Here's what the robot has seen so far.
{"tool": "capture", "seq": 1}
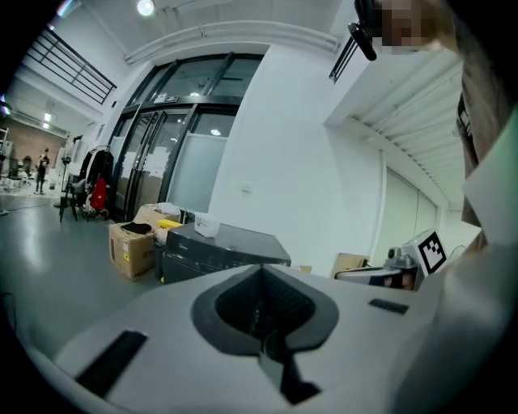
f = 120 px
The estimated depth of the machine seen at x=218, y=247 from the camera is 47 centimetres.
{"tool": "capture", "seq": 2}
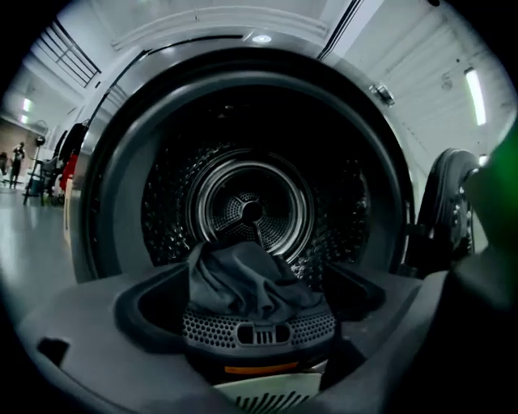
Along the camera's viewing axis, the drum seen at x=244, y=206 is 56 centimetres out.
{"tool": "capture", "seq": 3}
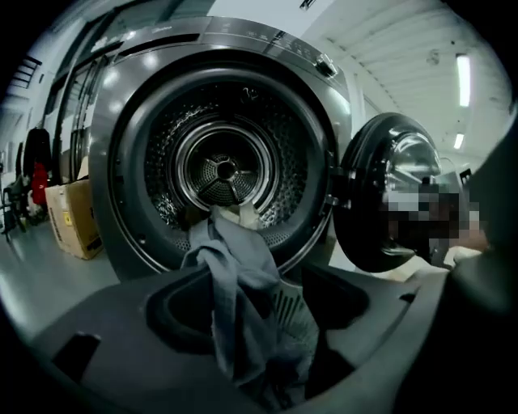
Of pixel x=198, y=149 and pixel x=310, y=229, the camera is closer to pixel x=310, y=229.
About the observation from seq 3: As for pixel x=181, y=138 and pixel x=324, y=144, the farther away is pixel x=181, y=138.
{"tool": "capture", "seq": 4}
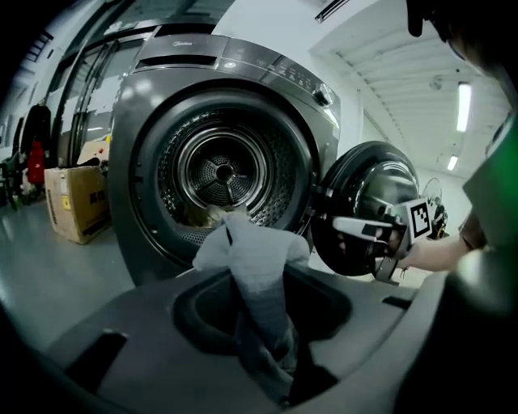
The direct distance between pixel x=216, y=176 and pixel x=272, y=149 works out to 36 centimetres.
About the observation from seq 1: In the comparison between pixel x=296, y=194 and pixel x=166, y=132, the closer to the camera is pixel x=296, y=194.
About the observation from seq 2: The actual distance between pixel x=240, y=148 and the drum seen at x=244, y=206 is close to 27 centimetres.
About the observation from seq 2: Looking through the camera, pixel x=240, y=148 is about 51 centimetres away.
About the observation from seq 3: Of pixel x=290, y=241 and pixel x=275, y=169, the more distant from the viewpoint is pixel x=275, y=169.
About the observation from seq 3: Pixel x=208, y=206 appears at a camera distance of 64 centimetres.
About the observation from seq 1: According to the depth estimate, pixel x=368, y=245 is 139 centimetres from the camera.
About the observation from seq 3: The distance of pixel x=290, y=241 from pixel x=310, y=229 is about 6 centimetres.
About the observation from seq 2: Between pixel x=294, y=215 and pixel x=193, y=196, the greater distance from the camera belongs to pixel x=294, y=215.
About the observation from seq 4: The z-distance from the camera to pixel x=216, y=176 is 67 centimetres.
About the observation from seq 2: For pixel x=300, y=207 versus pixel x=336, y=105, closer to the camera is pixel x=336, y=105.
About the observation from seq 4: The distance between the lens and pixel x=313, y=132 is 27 centimetres.
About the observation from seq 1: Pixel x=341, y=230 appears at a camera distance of 138 centimetres.
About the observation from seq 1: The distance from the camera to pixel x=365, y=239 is 139 centimetres.
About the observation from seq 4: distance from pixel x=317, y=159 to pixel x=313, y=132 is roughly 8 centimetres
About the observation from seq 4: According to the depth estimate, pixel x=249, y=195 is 77 centimetres from the camera.
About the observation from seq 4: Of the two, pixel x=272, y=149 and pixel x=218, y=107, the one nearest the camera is pixel x=218, y=107.
